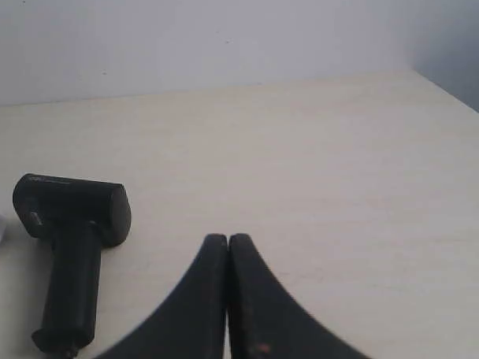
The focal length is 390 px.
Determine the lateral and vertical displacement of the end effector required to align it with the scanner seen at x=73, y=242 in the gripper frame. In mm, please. 126 millimetres left, 108 millimetres down.
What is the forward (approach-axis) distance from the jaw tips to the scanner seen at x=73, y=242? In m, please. 0.180 metres.
